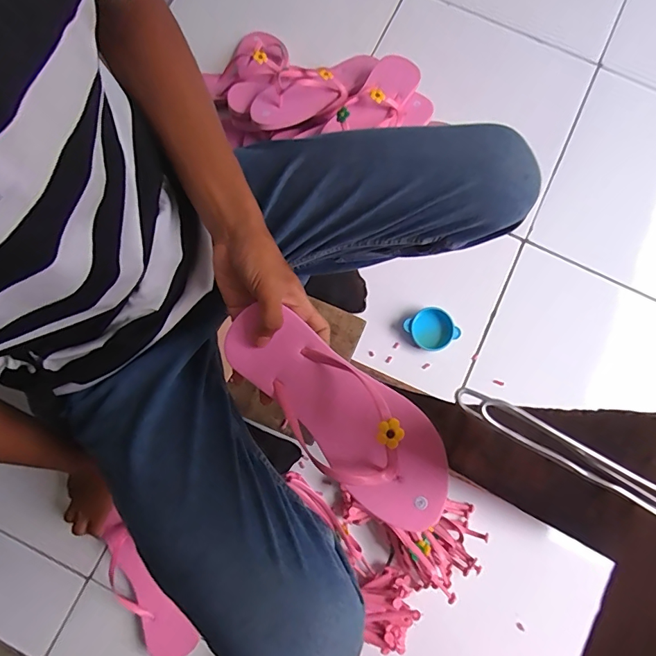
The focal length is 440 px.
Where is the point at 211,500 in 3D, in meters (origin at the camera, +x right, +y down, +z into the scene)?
(-0.094, 0.139, 0.355)

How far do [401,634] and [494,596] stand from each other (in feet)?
0.513

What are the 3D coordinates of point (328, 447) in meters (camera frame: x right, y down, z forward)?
(0.000, 0.107, 0.394)

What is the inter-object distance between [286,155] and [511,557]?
0.641 metres

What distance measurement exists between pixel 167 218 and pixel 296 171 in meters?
0.133

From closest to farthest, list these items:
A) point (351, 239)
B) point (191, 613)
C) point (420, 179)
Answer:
point (191, 613), point (420, 179), point (351, 239)

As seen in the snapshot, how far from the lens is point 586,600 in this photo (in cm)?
63.8

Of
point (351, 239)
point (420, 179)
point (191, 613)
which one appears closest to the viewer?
point (191, 613)

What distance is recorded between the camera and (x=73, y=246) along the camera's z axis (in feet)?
0.953

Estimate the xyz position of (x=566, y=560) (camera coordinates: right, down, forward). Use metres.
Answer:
(0.348, 0.339, 0.640)

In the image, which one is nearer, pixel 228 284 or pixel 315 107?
pixel 228 284

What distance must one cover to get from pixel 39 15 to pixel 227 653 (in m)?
0.414

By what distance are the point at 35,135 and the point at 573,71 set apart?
97.0 cm

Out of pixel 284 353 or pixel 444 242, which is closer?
pixel 284 353

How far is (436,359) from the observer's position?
0.721 metres

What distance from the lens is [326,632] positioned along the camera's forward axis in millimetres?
312

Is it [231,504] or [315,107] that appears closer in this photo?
[231,504]

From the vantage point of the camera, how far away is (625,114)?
0.877 m

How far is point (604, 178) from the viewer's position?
1018 millimetres

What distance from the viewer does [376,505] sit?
0.392 meters

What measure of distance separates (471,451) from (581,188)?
0.932m

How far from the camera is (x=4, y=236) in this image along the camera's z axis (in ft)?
0.773

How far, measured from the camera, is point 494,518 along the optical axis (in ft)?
2.195
